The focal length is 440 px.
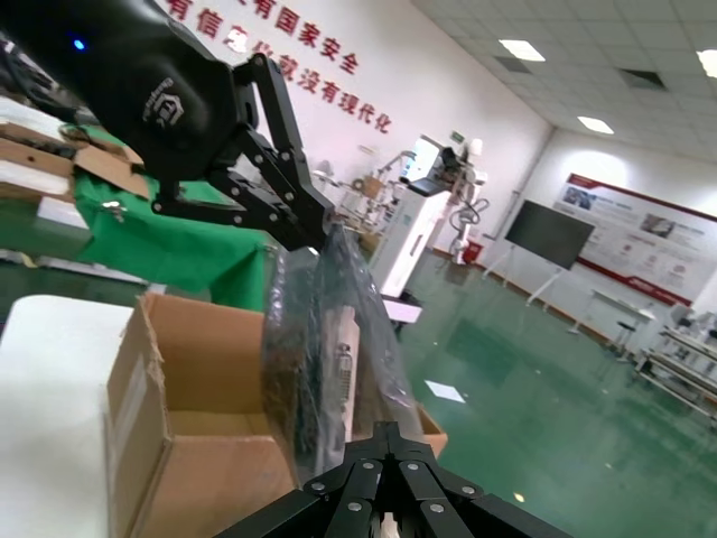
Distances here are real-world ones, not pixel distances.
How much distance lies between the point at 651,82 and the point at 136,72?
585.8 cm

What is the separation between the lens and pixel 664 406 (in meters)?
4.835

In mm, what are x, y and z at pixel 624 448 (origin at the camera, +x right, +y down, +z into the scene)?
(1943, 1305, 3199)

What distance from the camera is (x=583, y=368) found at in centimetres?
481.9

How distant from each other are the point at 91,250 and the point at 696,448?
4942 mm

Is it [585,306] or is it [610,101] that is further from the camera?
[585,306]

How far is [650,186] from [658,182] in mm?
102

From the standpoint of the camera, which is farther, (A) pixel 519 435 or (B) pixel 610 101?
(B) pixel 610 101

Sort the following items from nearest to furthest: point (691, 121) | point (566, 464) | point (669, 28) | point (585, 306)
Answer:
1. point (566, 464)
2. point (669, 28)
3. point (691, 121)
4. point (585, 306)

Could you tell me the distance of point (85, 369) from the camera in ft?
1.927

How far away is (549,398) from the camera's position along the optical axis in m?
3.528

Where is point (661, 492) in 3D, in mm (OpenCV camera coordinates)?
(1932, 1419, 2788)

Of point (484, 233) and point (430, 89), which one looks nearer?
point (430, 89)

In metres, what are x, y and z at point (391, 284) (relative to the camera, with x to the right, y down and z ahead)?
(0.227, 0.091, 3.255)

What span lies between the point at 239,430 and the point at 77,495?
21.1cm

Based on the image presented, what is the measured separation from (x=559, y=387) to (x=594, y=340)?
2607 millimetres

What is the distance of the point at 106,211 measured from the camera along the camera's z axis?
3.942 feet

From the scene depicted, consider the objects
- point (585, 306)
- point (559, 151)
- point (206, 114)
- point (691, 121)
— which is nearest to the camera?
point (206, 114)

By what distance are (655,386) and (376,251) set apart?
444.9cm

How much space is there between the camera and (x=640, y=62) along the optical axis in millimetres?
4473

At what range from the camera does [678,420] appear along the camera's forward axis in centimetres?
452.9

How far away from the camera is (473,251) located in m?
7.185

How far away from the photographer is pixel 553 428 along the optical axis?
3.007 m
